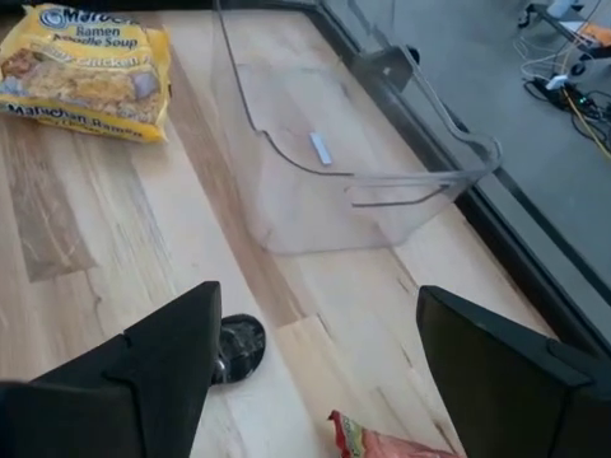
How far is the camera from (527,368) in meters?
0.067

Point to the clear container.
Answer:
(353, 141)

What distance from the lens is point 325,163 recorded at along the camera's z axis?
386mm

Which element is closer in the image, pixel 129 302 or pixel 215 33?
pixel 129 302

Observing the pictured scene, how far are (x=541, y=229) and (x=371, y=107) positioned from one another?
68.18 inches

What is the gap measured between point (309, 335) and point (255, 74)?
28.4 centimetres

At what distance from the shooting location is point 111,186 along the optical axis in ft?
1.003

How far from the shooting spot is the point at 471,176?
26.6cm

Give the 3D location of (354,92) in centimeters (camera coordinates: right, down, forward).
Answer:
(5.4, -15.3, 46.5)

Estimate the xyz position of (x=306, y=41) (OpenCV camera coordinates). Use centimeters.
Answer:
(0.0, -22.5, 49.5)

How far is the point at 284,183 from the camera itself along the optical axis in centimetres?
24.3

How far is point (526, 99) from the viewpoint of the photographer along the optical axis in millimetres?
2569

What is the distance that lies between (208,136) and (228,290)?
15.1 centimetres

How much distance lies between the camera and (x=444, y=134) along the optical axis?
342 millimetres

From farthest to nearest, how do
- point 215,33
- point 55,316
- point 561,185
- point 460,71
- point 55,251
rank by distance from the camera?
point 460,71 > point 561,185 > point 215,33 > point 55,251 > point 55,316

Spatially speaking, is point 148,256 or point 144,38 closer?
point 148,256

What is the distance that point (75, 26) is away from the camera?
32.8 cm

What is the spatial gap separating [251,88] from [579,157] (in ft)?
8.217
